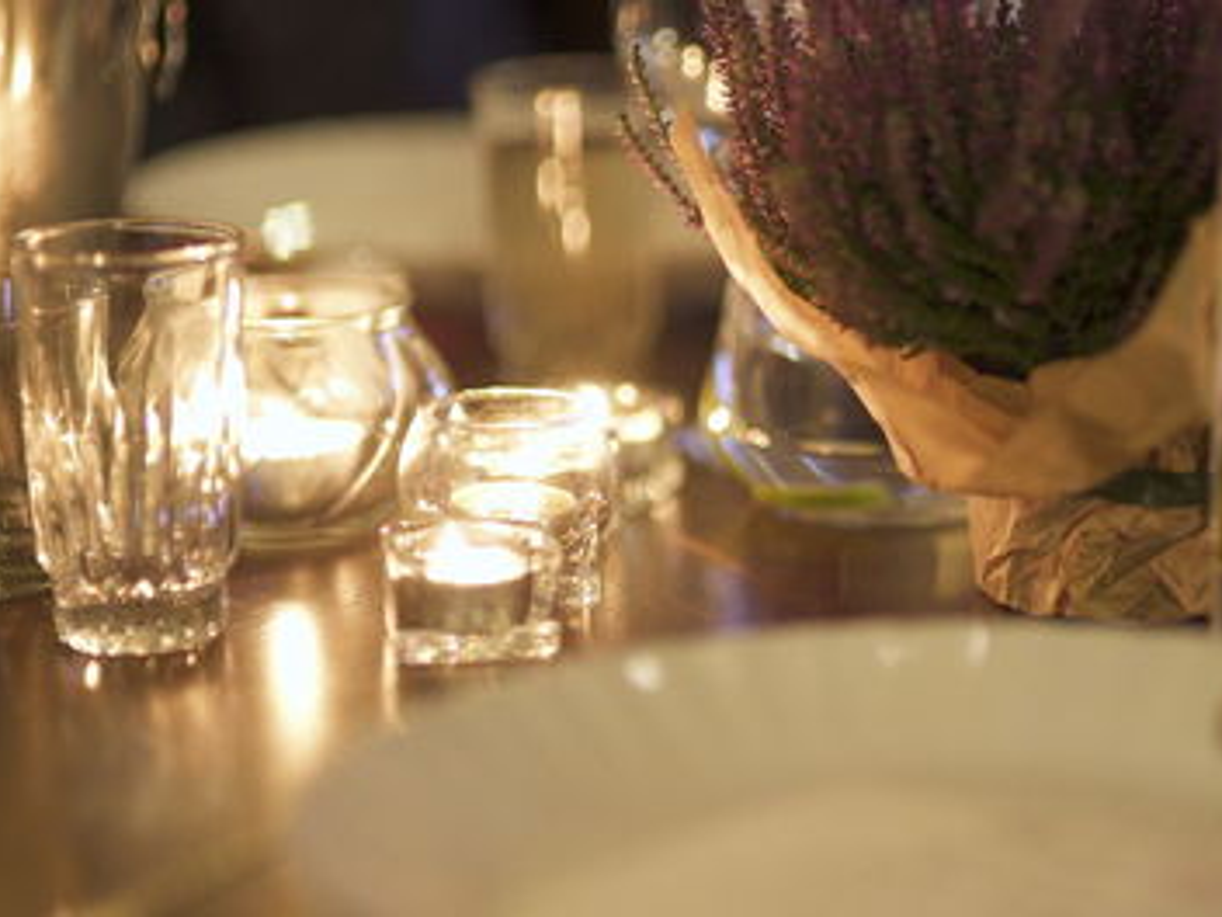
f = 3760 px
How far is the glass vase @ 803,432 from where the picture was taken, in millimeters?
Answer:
1123
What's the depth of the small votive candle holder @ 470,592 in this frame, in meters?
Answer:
0.991
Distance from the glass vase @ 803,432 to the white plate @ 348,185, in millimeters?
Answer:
800
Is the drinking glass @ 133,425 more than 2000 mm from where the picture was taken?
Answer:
No
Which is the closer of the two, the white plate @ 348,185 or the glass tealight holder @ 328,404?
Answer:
glass tealight holder
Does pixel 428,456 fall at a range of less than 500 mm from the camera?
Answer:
No
